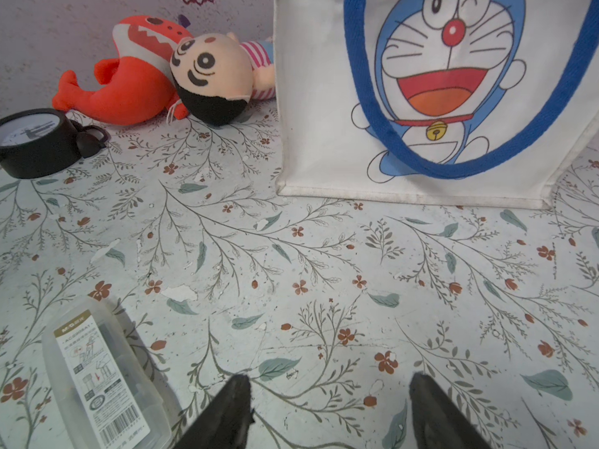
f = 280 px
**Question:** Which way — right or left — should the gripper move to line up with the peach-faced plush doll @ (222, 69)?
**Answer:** left

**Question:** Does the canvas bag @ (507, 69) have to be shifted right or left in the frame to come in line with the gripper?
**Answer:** left

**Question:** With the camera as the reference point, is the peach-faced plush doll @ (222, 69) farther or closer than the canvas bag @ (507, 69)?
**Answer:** farther

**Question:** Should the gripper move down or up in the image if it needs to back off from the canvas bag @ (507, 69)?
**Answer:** down

